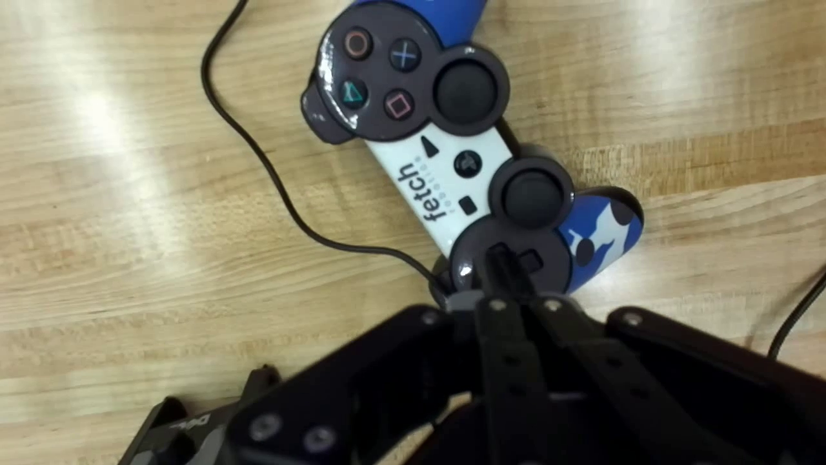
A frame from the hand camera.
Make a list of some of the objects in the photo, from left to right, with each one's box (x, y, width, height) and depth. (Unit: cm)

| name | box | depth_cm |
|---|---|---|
| blue game controller | [301, 0, 342, 293] | 16.7 |
| black cable | [767, 271, 59, 89] | 22.7 |

